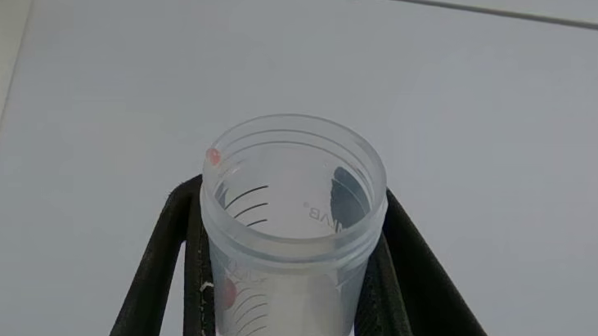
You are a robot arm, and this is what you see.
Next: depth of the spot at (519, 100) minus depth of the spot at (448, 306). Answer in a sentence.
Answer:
Seen from the camera, the spot at (519, 100) lies further off than the spot at (448, 306) by about 26.6 cm.
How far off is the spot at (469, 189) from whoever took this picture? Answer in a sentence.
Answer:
From the viewpoint of this photo, the spot at (469, 189) is 36.7 cm away.
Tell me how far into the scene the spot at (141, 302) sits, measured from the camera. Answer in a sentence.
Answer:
Looking through the camera, the spot at (141, 302) is about 12.1 cm away.
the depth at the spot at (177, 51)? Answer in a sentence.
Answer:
From the viewpoint of this photo, the spot at (177, 51) is 37.0 cm away.
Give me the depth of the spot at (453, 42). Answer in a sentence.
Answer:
In this image, the depth of the spot at (453, 42) is roughly 39.7 cm.
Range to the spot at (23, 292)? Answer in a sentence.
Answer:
The spot at (23, 292) lies at roughly 31.1 cm from the camera.
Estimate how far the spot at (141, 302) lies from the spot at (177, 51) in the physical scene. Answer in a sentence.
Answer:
The spot at (141, 302) lies at a distance from the spot at (177, 51) of about 27.8 cm.
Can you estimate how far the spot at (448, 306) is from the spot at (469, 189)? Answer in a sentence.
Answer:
distance from the spot at (469, 189) to the spot at (448, 306) is roughly 25.5 cm
